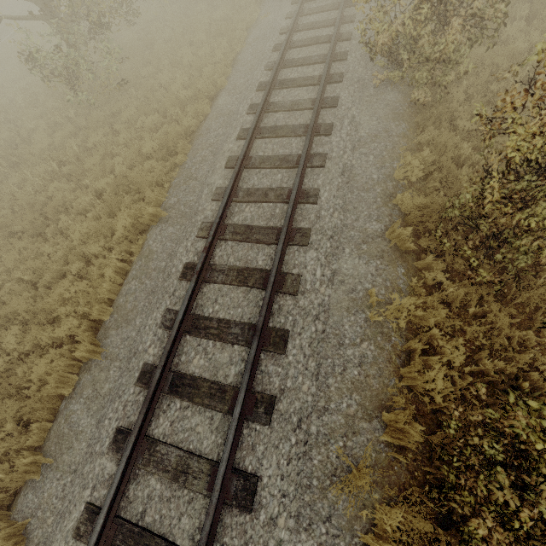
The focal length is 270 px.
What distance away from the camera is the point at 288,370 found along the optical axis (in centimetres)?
433

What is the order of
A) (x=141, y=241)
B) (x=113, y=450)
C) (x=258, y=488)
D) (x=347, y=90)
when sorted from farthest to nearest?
(x=347, y=90) → (x=141, y=241) → (x=113, y=450) → (x=258, y=488)

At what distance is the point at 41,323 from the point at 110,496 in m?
5.02

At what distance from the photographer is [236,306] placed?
5.05 m

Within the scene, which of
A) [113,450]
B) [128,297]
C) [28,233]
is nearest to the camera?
[113,450]

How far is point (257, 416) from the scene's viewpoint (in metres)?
4.08

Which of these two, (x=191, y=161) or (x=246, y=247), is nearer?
(x=246, y=247)

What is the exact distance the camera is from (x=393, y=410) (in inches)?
159

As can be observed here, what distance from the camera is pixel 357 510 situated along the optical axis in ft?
11.6

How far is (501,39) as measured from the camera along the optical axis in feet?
25.2

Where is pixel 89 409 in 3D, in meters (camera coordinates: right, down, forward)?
(-3.35, 2.49, 4.97)

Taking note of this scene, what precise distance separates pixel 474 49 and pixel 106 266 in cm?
1096

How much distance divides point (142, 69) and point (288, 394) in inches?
573

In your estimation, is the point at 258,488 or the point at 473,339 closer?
the point at 258,488

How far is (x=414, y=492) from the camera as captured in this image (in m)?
3.73

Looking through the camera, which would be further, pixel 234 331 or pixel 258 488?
pixel 234 331

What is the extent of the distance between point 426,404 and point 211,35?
49.7 feet

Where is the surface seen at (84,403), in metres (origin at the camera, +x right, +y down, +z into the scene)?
(-3.47, 2.42, 5.04)

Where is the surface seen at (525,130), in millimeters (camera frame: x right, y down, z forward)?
(2282, -1289, 2463)

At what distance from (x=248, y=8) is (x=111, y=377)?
15077 mm

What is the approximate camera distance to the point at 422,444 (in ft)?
13.3

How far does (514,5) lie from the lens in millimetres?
7965

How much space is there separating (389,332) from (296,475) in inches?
99.5
